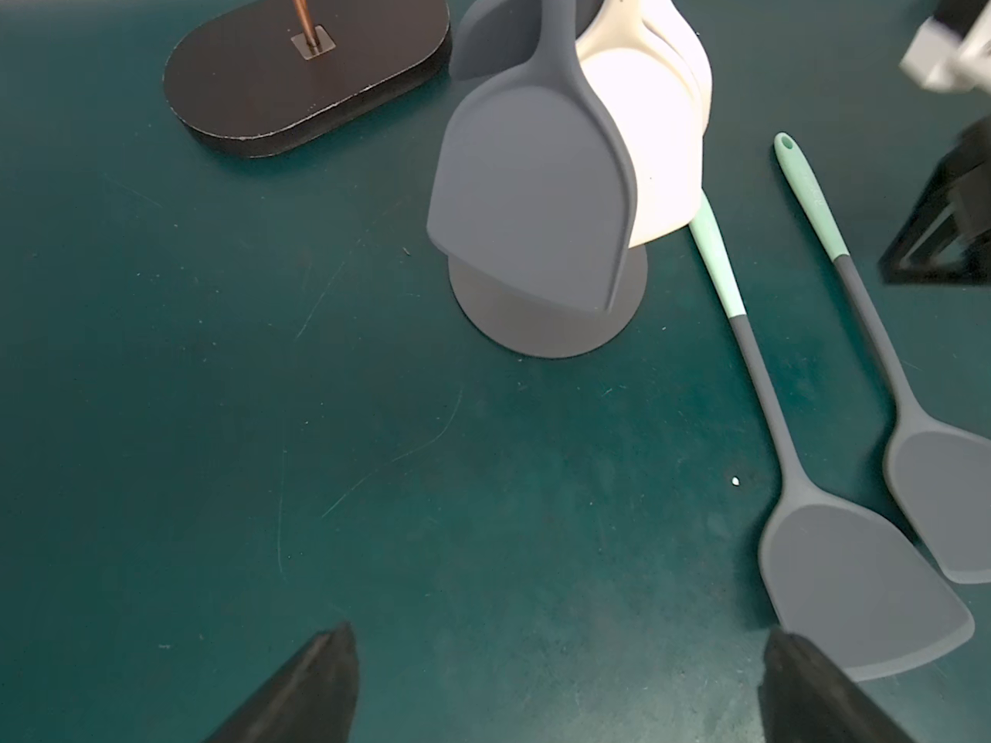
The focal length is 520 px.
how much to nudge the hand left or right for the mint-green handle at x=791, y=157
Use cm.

Right 18.0 centimetres.

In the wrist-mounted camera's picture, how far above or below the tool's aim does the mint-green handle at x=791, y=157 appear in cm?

Up 4.5 centimetres.

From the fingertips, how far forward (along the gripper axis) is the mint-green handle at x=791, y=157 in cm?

About 36.5 centimetres.

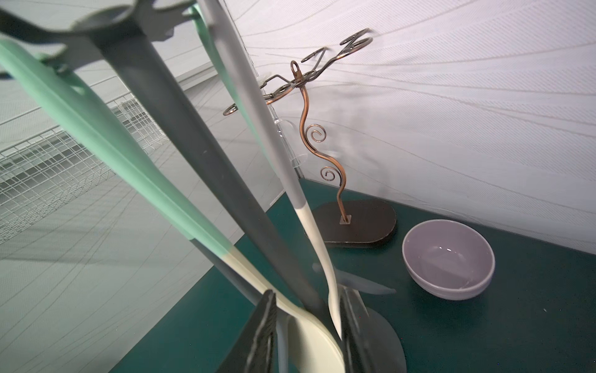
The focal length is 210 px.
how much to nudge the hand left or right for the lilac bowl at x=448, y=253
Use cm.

Right 24.1 centimetres.

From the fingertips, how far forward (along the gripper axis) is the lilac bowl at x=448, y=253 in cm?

About 20.7 centimetres.

